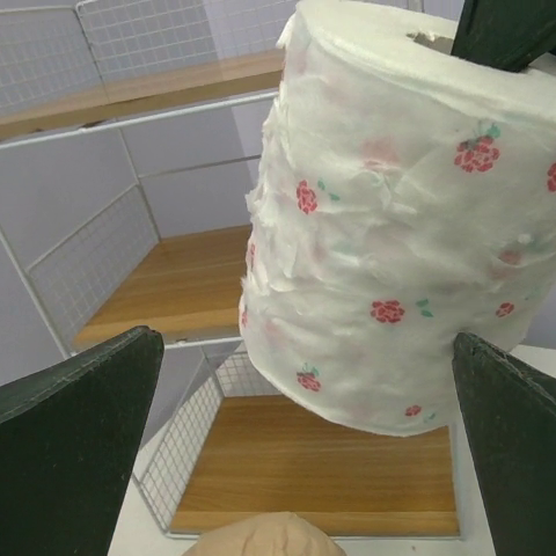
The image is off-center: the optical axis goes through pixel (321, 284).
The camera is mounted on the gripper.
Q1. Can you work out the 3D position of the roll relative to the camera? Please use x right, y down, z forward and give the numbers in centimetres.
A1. [2.2, -1.3, 12.1]

